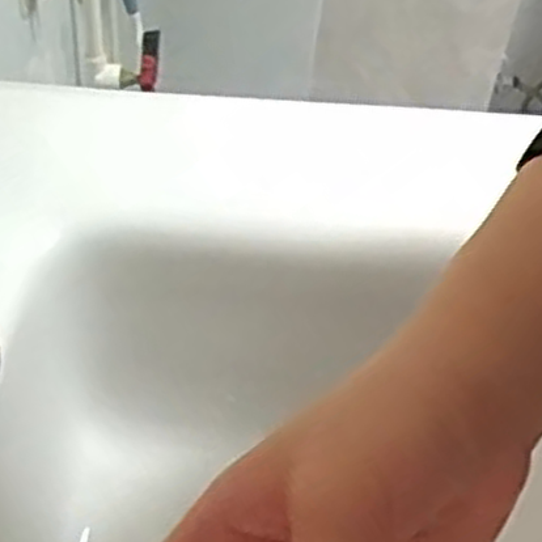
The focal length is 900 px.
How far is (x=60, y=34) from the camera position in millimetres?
1064

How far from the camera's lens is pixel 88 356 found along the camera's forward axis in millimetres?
481

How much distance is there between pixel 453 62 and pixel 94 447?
3.702ft

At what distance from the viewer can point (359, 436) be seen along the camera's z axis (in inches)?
10.20

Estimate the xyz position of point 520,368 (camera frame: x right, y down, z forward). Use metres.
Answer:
(0.072, 0.029, 0.276)

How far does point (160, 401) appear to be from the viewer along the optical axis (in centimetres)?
50.1

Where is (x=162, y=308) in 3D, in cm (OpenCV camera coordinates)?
(-6.0, 2.1, 49.3)

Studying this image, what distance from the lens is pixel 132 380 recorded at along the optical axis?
0.495m

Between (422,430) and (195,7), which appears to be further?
(195,7)

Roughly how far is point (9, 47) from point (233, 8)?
48.3 cm

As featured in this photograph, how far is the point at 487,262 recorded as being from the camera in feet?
0.979

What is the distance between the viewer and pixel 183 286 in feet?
1.623

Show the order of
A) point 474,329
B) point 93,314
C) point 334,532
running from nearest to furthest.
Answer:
1. point 334,532
2. point 474,329
3. point 93,314

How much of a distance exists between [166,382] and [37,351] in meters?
0.077

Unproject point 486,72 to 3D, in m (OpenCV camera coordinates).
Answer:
(0.333, -0.311, 1.460)

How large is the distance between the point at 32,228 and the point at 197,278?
0.095 m

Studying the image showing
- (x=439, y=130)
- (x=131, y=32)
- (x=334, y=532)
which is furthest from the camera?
(x=131, y=32)

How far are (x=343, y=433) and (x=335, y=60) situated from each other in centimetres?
129.0

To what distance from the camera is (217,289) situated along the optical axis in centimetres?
50.2

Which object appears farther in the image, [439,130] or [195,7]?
[195,7]

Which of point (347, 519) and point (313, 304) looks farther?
point (313, 304)

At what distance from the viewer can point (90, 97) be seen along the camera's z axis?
0.551 m

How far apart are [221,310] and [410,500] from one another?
26.1cm
